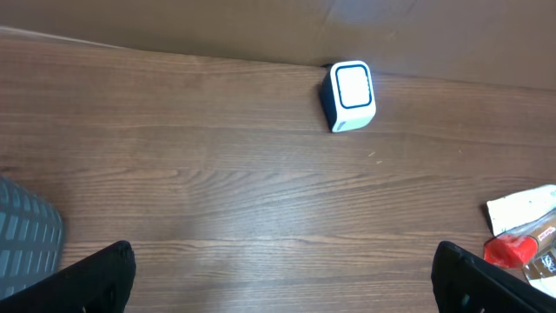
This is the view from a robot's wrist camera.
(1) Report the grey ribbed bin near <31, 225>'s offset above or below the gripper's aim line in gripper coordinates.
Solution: 15.3 centimeters down.
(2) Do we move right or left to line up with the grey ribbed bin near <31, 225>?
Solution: Left.
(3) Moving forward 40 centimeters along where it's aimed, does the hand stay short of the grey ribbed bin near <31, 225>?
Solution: No.
